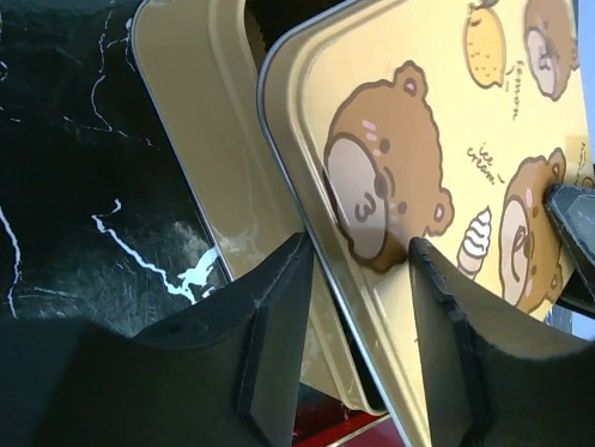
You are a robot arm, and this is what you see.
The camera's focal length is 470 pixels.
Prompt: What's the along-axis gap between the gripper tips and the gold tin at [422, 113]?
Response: 0.032 meters

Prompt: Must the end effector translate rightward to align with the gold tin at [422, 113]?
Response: yep

